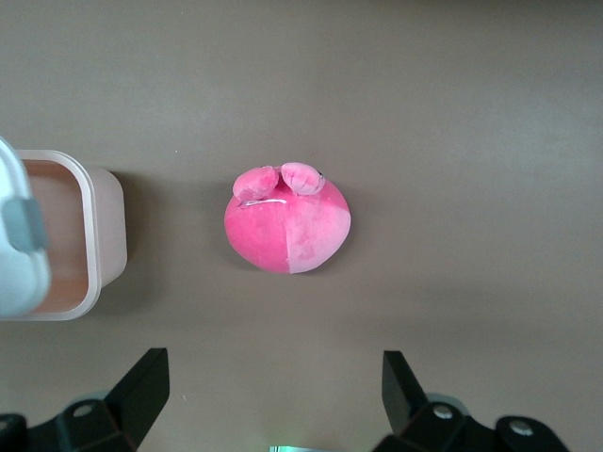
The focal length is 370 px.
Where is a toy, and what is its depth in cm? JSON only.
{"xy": [287, 218], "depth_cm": 48.3}
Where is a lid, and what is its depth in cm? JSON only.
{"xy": [24, 261], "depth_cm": 41.4}
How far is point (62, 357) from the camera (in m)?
0.669
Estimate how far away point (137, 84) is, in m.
0.598
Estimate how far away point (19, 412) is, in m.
0.686
